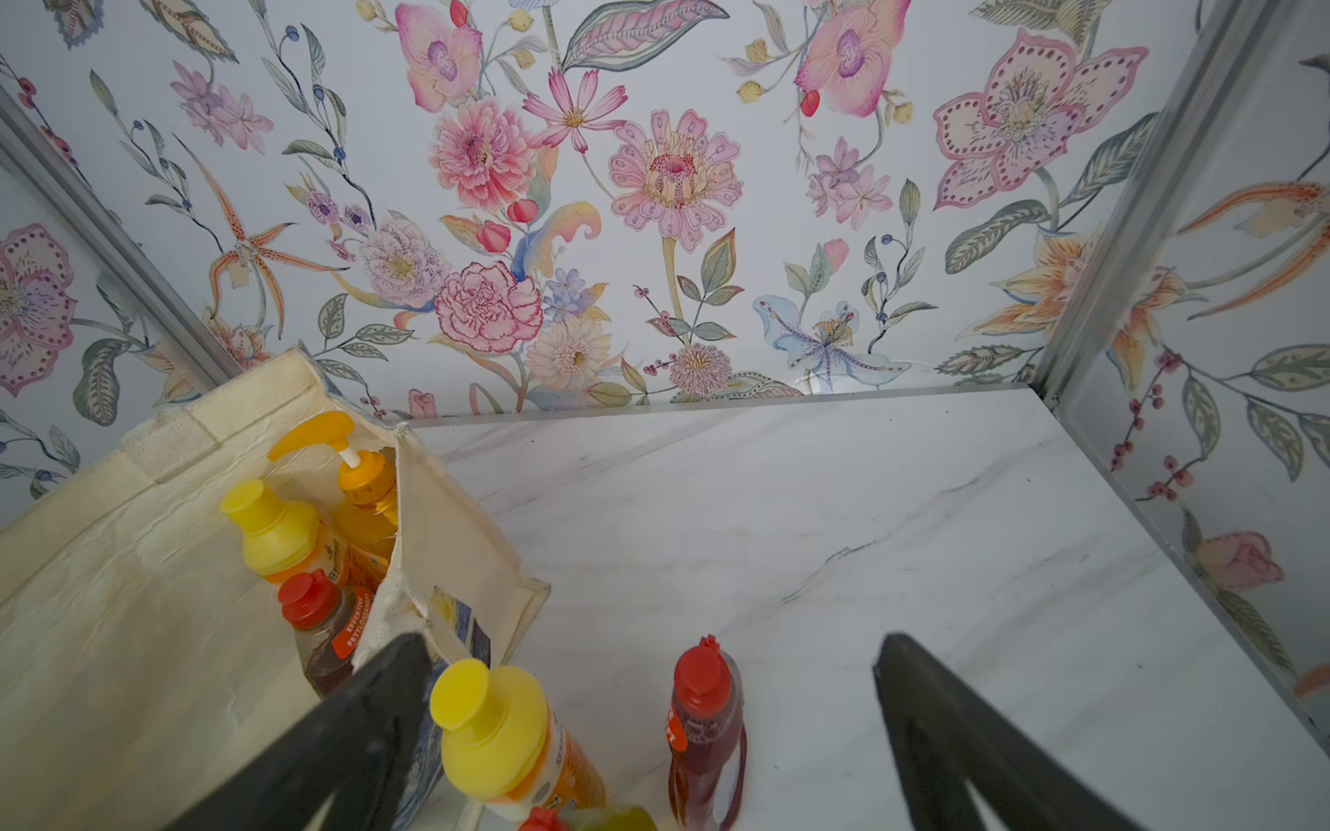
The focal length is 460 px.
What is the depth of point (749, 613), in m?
0.457
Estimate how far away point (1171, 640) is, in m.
0.392
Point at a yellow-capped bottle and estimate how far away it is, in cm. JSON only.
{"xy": [515, 760], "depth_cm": 22.3}
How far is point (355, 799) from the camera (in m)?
0.080
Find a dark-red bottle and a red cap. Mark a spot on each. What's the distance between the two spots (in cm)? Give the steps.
Dark-red bottle: pixel (704, 731), depth ~ 24.5 cm
Red cap: pixel (704, 682), depth ~ 23.3 cm
Offset in the image plane ~ 3.1 cm
Depth offset = 24.5 - 23.3 = 1.2 cm
Total distance = sqrt(offset in the image plane**2 + depth offset**2) = sqrt(3.1**2 + 1.2**2) = 3.3 cm
